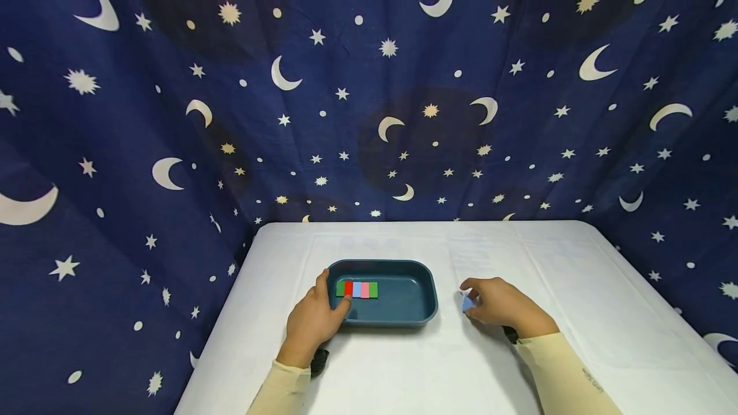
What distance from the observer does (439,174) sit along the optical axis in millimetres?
718

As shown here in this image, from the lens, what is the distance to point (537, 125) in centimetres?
60.7

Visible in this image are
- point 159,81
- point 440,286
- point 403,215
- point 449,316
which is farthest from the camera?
point 403,215

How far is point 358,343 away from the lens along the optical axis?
1.802 feet

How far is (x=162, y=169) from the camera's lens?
1.519 feet

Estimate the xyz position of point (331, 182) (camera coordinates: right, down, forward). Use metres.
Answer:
(-0.072, -0.074, 0.738)

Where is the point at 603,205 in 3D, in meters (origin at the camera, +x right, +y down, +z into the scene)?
(0.683, -0.004, 0.753)

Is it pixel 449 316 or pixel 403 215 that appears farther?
pixel 403 215

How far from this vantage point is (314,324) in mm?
490

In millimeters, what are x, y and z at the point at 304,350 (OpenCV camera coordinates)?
(-90, 271, 458)

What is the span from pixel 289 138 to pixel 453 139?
38.5 centimetres

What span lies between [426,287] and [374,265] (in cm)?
13.1

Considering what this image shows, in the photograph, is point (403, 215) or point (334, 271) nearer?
point (334, 271)

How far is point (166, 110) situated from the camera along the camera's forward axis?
0.507 m

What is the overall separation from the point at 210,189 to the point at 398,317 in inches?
21.29

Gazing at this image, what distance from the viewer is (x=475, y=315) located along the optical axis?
0.541m

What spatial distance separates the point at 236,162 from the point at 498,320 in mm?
705

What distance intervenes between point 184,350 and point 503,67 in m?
0.843

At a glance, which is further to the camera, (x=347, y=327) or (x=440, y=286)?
(x=440, y=286)

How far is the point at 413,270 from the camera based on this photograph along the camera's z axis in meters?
0.640

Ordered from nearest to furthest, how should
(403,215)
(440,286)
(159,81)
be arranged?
1. (159,81)
2. (440,286)
3. (403,215)

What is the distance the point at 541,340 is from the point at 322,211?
602 millimetres

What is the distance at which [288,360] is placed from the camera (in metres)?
0.444
